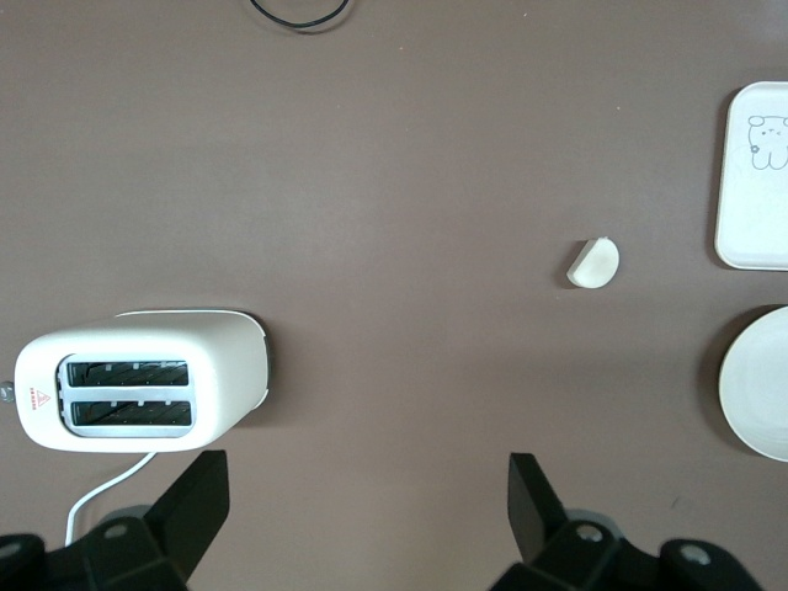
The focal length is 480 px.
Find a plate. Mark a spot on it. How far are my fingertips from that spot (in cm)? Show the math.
Where the fingertips would meet: at (367, 481), depth ≈ 16.4 cm
Plate: at (754, 374), depth ≈ 59.9 cm
Forward = object depth - fingertip depth = 59.9 - 16.4 = 43.5 cm
Right of the fingertips ≈ 46.1 cm
Down from the fingertips ≈ 3.2 cm
Straight-line distance = sqrt(forward^2 + right^2 + down^2) = sqrt(43.5^2 + 46.1^2 + 3.2^2) = 63.5 cm
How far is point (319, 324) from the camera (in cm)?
62.8
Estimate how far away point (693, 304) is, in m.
0.601
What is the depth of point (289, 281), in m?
0.625
